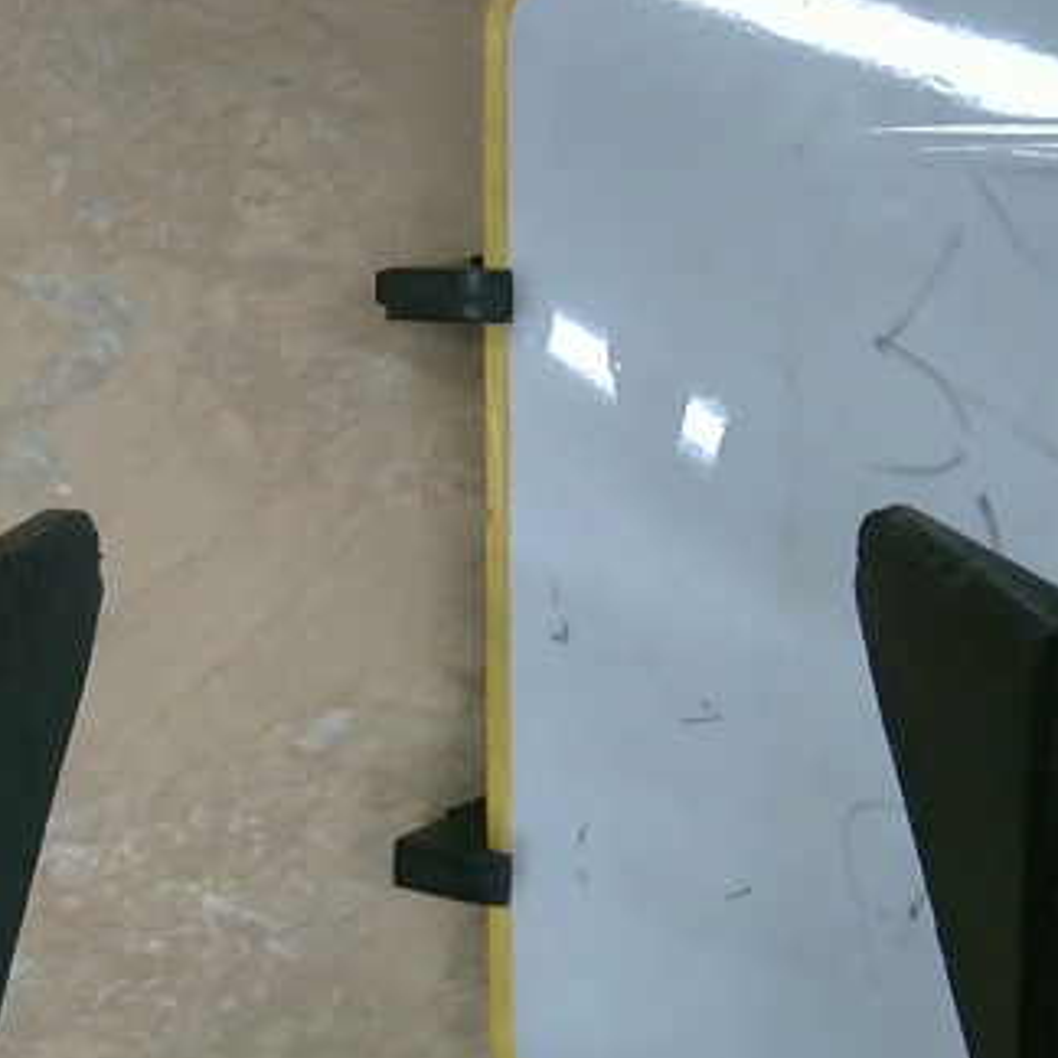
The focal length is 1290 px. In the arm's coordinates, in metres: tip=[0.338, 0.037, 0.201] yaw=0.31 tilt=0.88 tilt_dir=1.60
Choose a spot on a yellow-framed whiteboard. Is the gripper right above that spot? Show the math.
Yellow-framed whiteboard: at (991, 511)
Spot straight below the gripper: (253, 421)
Gap right in the image ≈ 0.155 m
Gap up in the image ≈ -0.019 m
Image right, in the arm's axes = (cos(yaw), sin(yaw)) = (cos(0.31), sin(0.31)) = (0.952, 0.305)
Image up, in the arm's axes = (-sin(yaw), cos(yaw)) = (-0.305, 0.952)
Move = gap right · image right + gap up · image up = 0.155 · (0.952, 0.305) + (-0.019) · (-0.305, 0.952) = (0.153, 0.029) m
New position = tip + move = (0.338, 0.037) + (0.153, 0.029) = (0.491, 0.066) m
Distance to move = √(0.153² + 0.029²) = 0.156 m
Lined up (within 0.02 m)? 0.156 ≥ 0.02, so no
